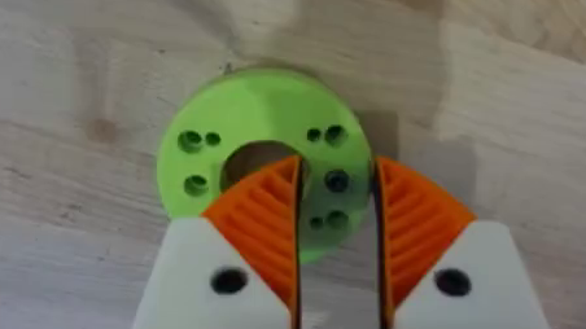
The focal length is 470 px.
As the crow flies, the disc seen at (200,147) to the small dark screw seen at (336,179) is 2.4 inches.
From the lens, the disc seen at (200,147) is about 8.1 inches away.
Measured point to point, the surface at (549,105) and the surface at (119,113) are 8.0 inches apart.
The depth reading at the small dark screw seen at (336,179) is 8.5 inches.
